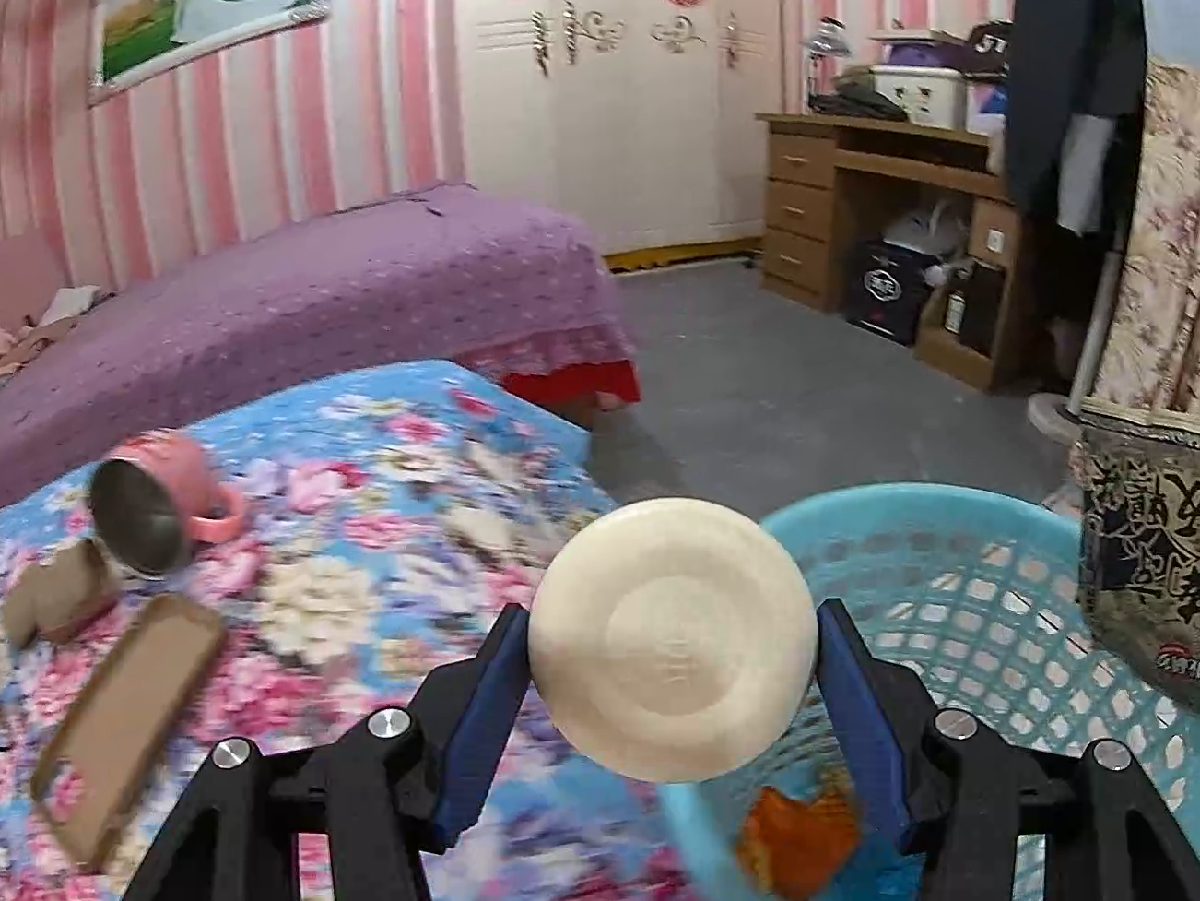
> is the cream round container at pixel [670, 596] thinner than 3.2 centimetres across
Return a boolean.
false
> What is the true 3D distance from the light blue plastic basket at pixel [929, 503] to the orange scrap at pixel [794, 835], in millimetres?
222 millimetres
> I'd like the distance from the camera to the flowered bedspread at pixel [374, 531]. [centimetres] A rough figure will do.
25 centimetres
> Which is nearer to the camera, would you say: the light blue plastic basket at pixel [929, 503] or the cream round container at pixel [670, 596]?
the cream round container
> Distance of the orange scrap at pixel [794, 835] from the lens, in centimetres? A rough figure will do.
30 centimetres
